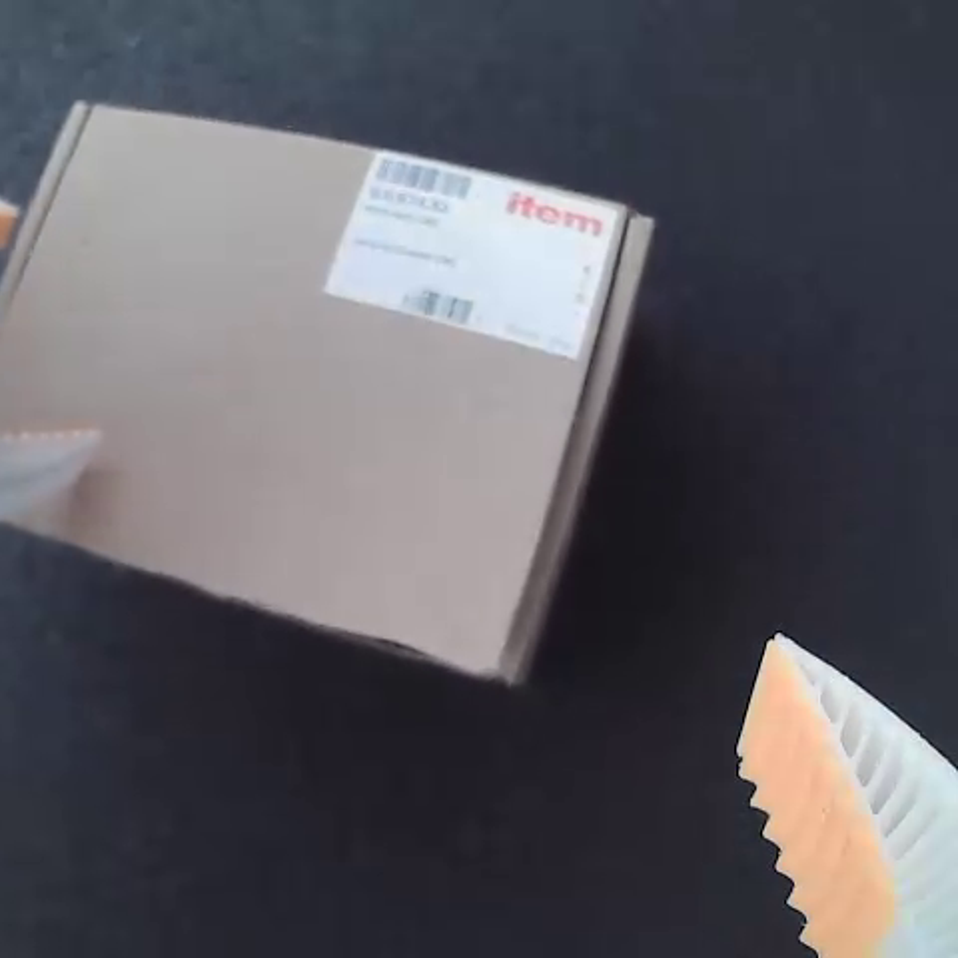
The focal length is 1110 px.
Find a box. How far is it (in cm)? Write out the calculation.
Pixel: (340, 354)
Edges: (226, 596), (363, 149)
Apparent size = √((363 − 226)² + (596 − 149)²) = 468 px
Real size ≈ 12.6 cm
Distance = focal length × real size ÷ apparent size = 1110 × 12.6 ÷ 468 = 29.9 cm
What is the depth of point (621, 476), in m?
0.35
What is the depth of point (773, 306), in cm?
35.1
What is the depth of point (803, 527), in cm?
33.7
